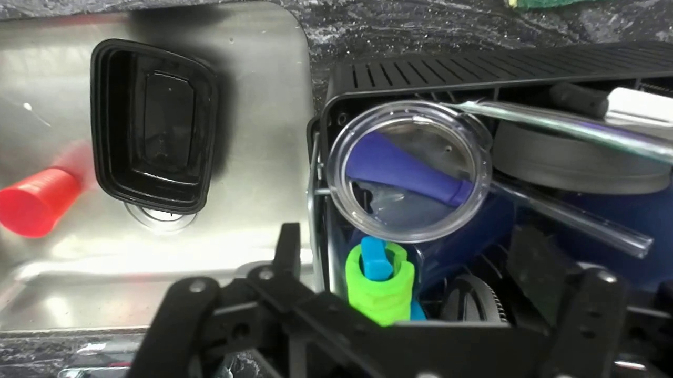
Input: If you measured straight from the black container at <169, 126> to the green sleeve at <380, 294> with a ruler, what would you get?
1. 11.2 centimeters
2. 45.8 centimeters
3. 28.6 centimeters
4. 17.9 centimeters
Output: 2
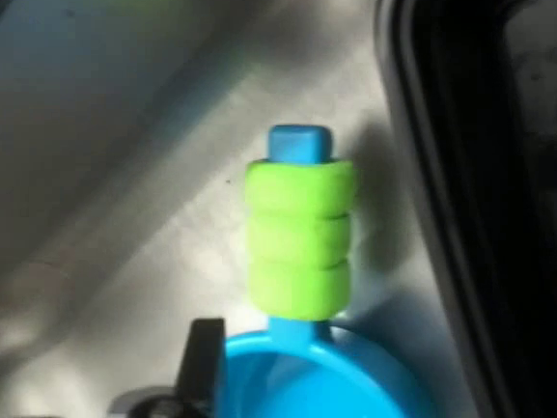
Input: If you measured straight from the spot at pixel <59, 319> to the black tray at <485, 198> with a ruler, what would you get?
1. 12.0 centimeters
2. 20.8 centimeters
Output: 2
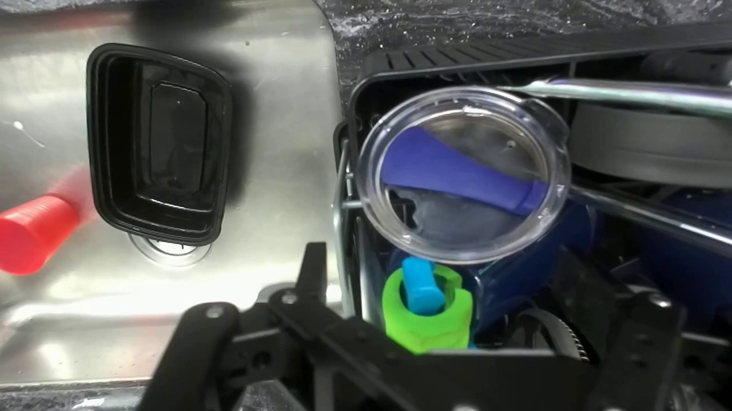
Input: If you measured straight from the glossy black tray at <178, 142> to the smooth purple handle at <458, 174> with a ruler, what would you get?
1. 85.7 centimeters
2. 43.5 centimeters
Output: 2
